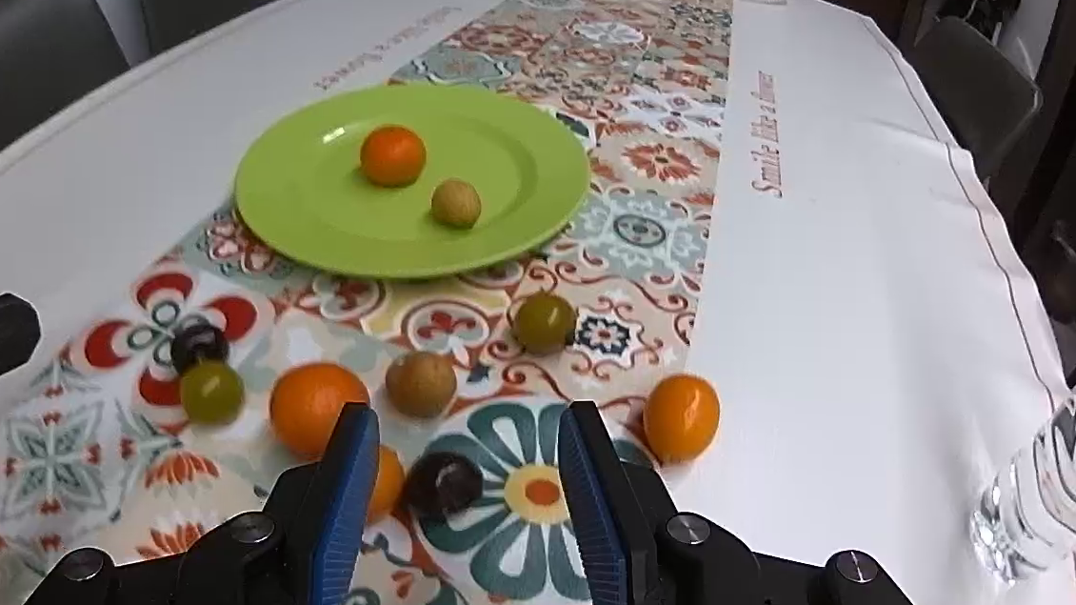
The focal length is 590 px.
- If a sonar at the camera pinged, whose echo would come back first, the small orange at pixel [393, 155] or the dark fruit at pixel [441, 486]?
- The dark fruit.
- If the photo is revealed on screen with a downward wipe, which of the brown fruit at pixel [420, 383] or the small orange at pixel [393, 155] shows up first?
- The small orange.
